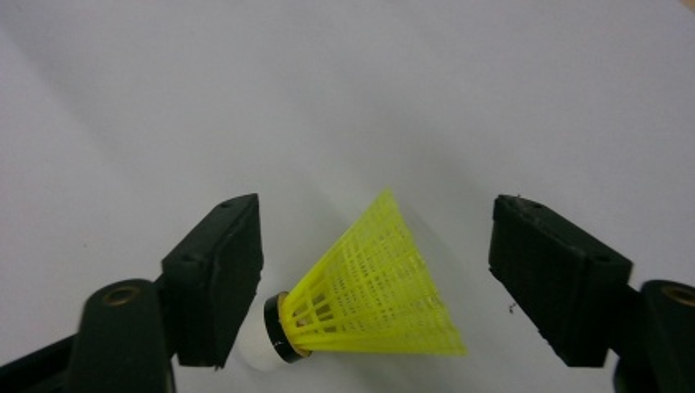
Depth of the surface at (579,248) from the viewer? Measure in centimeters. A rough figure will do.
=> About 7 centimeters from the camera.
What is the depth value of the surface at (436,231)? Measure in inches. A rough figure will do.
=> Somewhere near 7 inches.
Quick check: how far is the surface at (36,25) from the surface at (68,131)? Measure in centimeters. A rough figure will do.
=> approx 7 centimeters
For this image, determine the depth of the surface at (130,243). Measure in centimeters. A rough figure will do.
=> 16 centimeters from the camera.
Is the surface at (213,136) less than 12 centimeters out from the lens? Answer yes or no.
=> No
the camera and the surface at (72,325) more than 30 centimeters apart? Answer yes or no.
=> No
